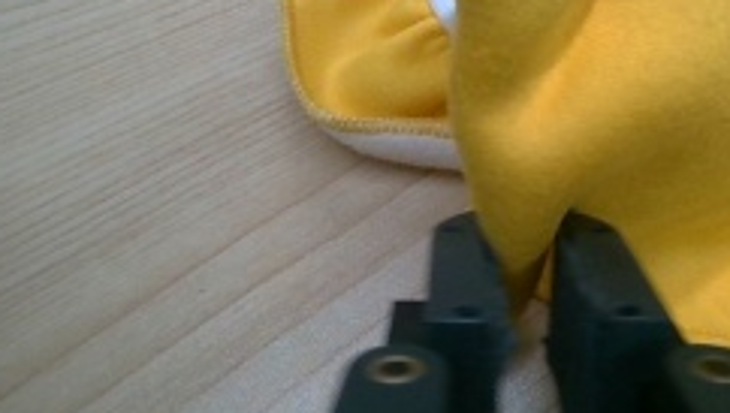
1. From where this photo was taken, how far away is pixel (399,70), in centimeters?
13.2 cm
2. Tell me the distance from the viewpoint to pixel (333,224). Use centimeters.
12.9 cm
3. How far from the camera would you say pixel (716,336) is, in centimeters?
9.1 cm
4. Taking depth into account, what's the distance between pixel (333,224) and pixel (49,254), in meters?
0.054 m
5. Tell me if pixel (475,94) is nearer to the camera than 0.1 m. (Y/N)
Y
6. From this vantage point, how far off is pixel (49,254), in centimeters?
13.2 cm
